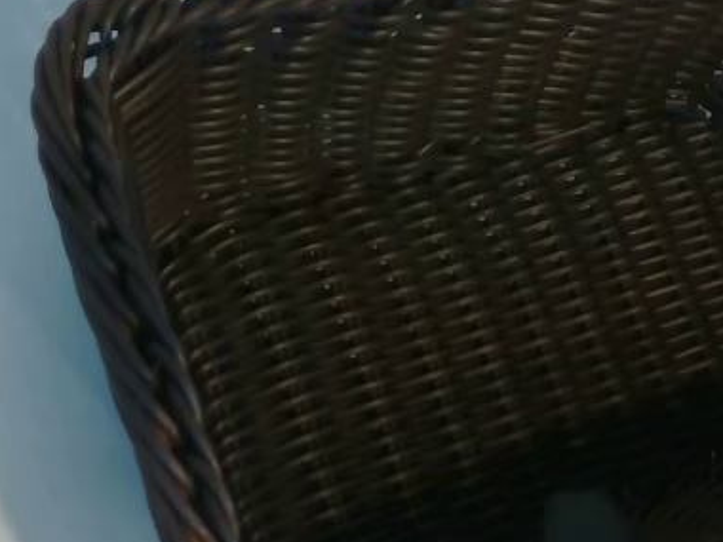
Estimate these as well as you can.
measured depth of the basket at (537, 328)	8.0 inches.
relative depth pixel (615, 257) wrt pixel (387, 126)	1.2 inches.
sensor-to-pixel (442, 341) distance	7.7 inches.
